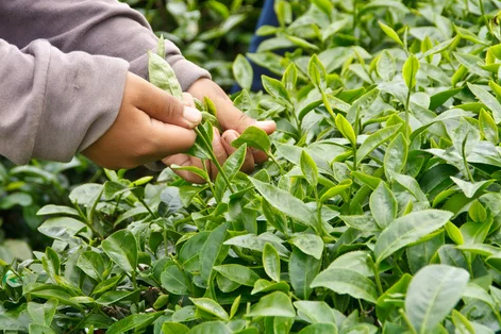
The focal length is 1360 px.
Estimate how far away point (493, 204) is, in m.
1.387
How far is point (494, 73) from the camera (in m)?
1.620
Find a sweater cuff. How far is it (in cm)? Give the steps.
Position in the image: (78, 102)
Edges: (48, 159), (102, 56)
Apparent size = sqrt((102 - 48)^2 + (159 - 56)^2) = 116 px
True size ≈ 12.2 cm
Depth = focal length * true size / apparent size = 1360 * 12.2 / 116 = 143.0 cm
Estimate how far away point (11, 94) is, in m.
1.416
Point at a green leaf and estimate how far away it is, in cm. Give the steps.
Position in the image: (408, 231)
Edges: (373, 250), (450, 212)
Apparent size = sqrt((450 - 373)^2 + (250 - 212)^2) = 86 px
True size ≈ 8.4 cm
Depth = focal length * true size / apparent size = 1360 * 8.4 / 86 = 132.8 cm
